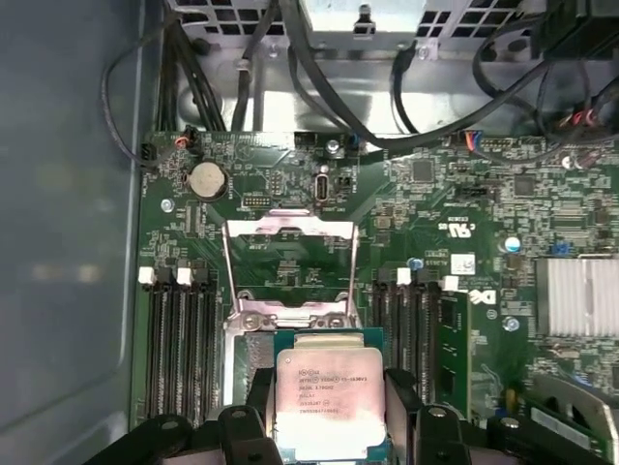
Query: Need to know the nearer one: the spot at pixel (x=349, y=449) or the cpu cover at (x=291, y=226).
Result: the spot at pixel (x=349, y=449)
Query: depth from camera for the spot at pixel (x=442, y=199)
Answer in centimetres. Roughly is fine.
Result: 22 centimetres
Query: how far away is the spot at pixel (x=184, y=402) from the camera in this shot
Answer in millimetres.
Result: 210 millimetres
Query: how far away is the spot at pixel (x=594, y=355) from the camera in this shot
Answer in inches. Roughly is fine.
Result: 8 inches
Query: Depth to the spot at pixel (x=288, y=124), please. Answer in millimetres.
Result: 238 millimetres
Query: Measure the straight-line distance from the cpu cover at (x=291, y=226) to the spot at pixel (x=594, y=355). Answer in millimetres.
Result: 182 millimetres
